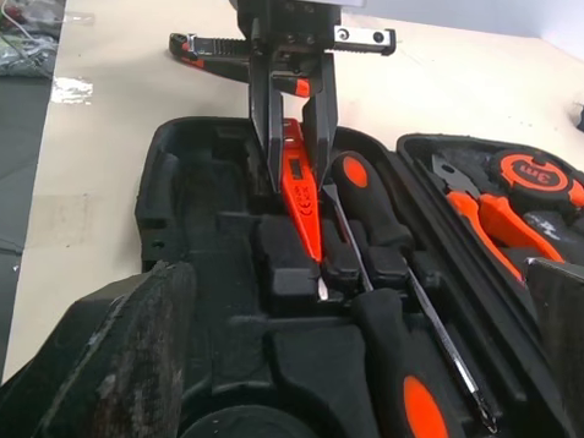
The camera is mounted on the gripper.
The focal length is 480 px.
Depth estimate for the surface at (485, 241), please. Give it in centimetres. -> 24.6cm
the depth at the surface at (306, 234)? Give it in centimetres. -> 23.2cm
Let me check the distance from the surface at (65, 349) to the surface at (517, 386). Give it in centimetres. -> 17.2cm
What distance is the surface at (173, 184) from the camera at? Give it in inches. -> 9.9in
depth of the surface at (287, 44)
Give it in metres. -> 0.241m
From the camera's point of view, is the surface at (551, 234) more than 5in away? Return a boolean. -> true
